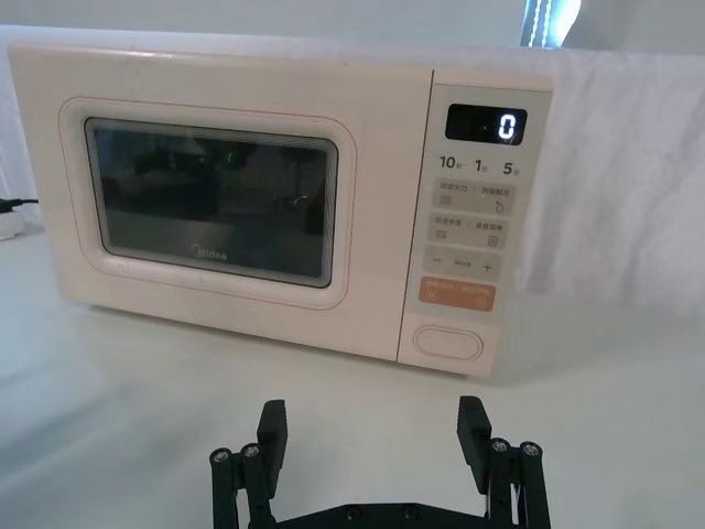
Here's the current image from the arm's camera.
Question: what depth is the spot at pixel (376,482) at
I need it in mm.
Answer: approximately 281 mm

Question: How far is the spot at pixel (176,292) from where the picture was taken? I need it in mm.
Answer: approximately 403 mm

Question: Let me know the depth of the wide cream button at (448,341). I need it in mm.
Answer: approximately 360 mm

